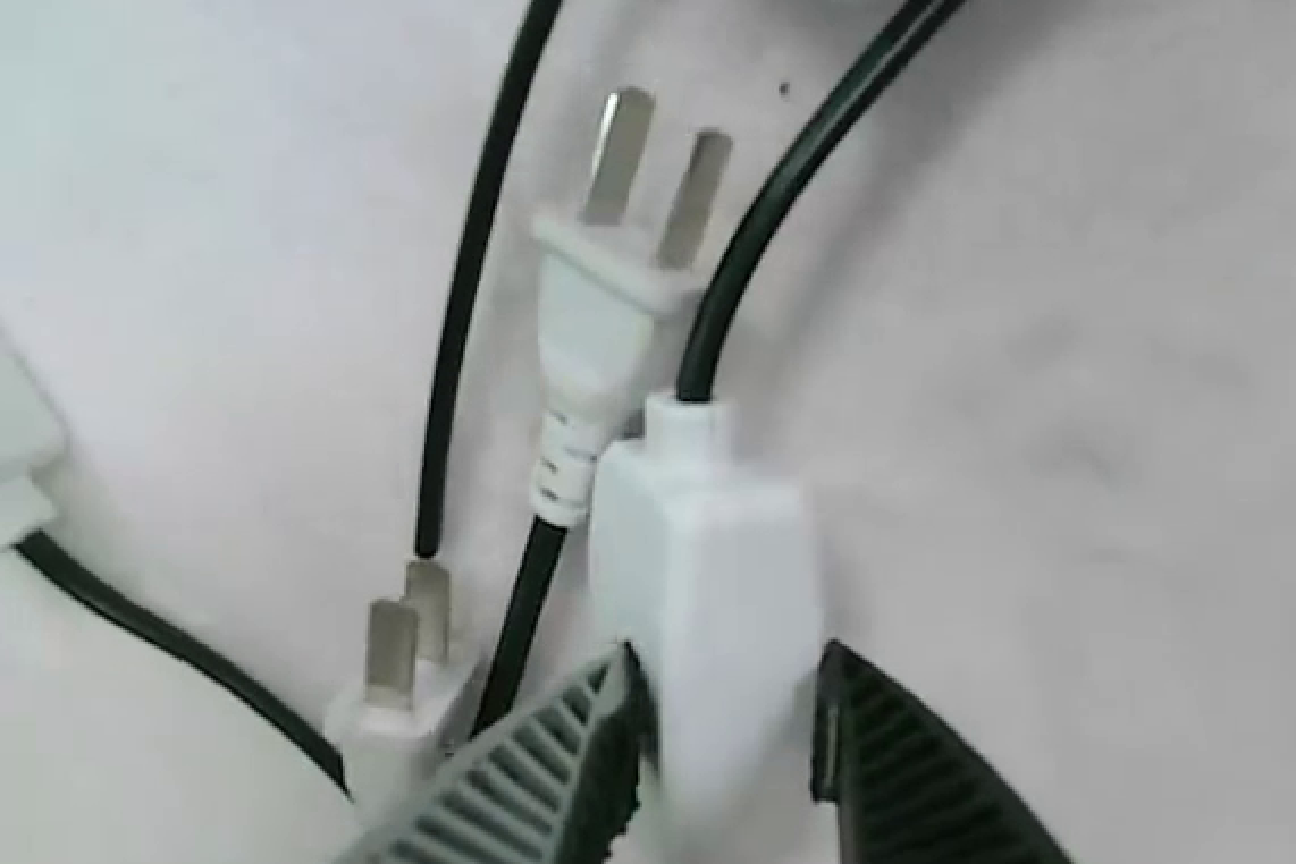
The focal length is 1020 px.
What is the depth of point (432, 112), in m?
0.122
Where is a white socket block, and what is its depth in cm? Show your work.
Location: (704, 543)
Endpoints: (680, 405), (737, 805)
Apparent span = √((737 − 680)² + (805 − 405)²) = 404 px
True span ≈ 4.8 cm
Depth = focal length × true span ÷ apparent span = 1020 × 4.8 ÷ 404 = 12.1 cm
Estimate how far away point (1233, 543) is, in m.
0.125
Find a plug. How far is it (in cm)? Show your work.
Location: (623, 289)
Endpoints: (567, 528), (649, 96)
Apparent span = √((649 − 567)² + (528 − 96)²) = 440 px
True span ≈ 5.3 cm
Depth = focal length × true span ÷ apparent span = 1020 × 5.3 ÷ 440 = 12.3 cm
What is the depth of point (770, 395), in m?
0.127
